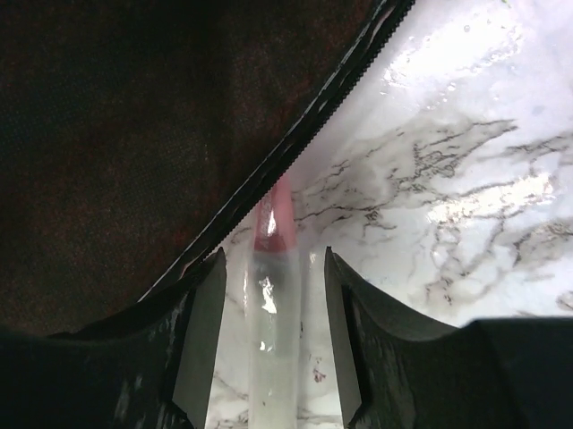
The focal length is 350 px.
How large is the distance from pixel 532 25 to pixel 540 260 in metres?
0.094

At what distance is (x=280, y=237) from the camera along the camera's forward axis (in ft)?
0.559

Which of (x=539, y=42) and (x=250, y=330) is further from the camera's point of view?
(x=250, y=330)

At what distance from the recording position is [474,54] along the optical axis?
0.136 meters

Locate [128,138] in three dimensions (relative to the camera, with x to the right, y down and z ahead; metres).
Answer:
(-0.070, -0.034, 0.154)

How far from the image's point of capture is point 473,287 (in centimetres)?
15.9

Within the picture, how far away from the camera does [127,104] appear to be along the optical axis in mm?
152

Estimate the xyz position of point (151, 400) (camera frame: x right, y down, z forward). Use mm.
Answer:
(-27, 37, 69)

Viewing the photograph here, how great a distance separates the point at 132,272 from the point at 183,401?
0.081 meters

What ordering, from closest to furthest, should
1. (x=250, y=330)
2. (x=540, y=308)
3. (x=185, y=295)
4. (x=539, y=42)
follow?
(x=185, y=295) < (x=539, y=42) < (x=540, y=308) < (x=250, y=330)

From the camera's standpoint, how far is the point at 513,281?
0.506 ft

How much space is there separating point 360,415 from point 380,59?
130 mm

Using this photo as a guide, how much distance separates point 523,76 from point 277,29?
3.78 inches

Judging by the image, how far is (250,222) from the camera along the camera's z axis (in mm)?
177

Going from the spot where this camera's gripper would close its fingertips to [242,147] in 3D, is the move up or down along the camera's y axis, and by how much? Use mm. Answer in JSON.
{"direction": "up", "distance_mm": 47}

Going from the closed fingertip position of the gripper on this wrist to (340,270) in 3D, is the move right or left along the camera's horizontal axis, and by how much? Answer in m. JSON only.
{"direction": "right", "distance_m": 0.024}

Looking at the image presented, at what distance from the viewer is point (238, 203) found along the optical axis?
144 millimetres

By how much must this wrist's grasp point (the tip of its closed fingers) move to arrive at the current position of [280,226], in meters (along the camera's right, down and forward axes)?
(0.002, -0.015, 0.020)

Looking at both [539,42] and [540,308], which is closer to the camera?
[539,42]

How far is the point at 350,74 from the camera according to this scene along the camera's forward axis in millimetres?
131

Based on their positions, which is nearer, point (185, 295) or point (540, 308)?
point (185, 295)

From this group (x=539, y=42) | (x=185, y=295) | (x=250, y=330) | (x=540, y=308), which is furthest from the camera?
(x=250, y=330)

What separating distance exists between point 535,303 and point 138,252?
17.8 cm

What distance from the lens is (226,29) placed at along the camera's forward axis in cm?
13.8

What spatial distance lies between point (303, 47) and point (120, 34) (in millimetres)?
79

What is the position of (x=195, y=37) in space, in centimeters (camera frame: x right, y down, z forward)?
(-3.8, -7.3, 14.2)

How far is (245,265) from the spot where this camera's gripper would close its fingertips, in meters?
0.040
